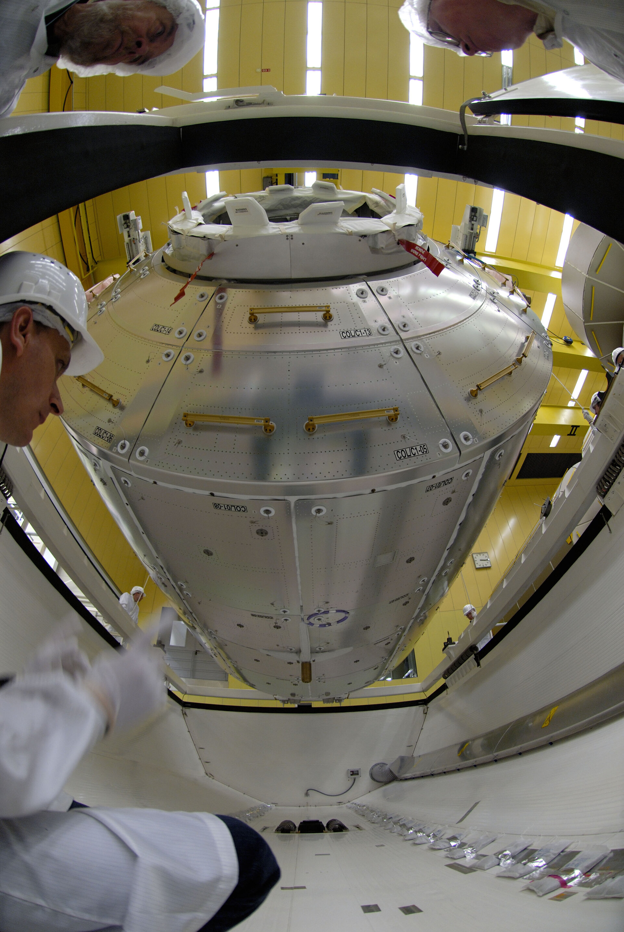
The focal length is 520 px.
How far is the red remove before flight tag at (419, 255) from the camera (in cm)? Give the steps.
Opposite edges: (400, 239), (440, 272)
Actual size: about 36.3 cm
Size in pixels = sqrt((440 - 400)^2 + (272 - 239)^2) = 52 px
Distance = focal length * actual size / size in pixels = 520 * 36.3 / 52 = 363.0 cm
